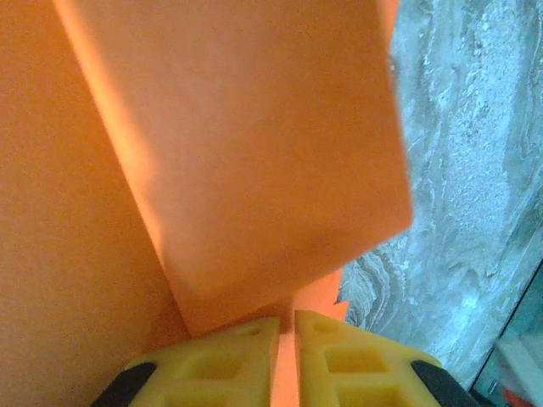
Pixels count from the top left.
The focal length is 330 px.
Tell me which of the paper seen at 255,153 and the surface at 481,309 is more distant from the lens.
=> the surface at 481,309
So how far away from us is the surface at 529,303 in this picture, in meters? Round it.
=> approx. 0.44 m
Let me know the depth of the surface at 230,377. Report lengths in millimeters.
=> approx. 65 mm
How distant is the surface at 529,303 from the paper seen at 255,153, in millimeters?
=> approx. 525 mm
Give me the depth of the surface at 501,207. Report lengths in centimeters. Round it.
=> approx. 19 cm
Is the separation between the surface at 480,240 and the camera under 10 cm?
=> no
